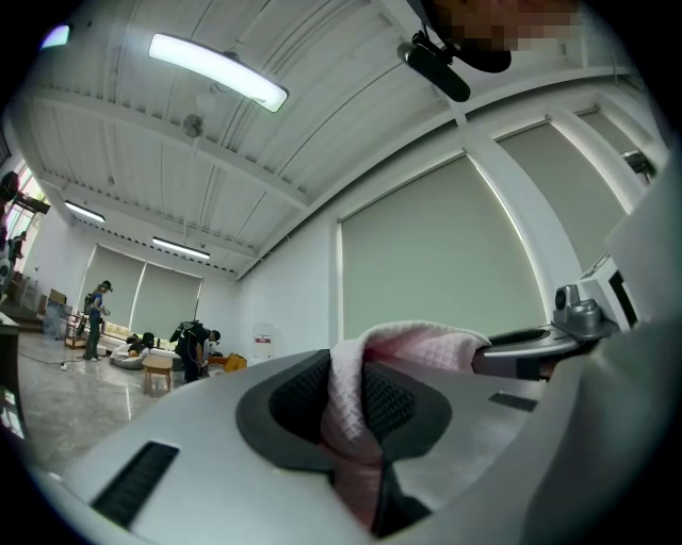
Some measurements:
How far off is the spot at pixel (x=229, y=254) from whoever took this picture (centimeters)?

Roughly 348.0 centimeters from the viewpoint.

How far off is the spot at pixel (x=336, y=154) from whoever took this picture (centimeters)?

Roughly 152.3 centimeters from the viewpoint.

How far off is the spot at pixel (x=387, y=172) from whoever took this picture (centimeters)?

Roughly 145.4 centimeters from the viewpoint.

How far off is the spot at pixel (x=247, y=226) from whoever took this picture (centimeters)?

Roughly 256.0 centimeters from the viewpoint.

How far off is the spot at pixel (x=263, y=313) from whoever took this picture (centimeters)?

Roughly 259.0 centimeters from the viewpoint.

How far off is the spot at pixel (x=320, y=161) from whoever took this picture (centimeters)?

Roughly 159.0 centimeters from the viewpoint.

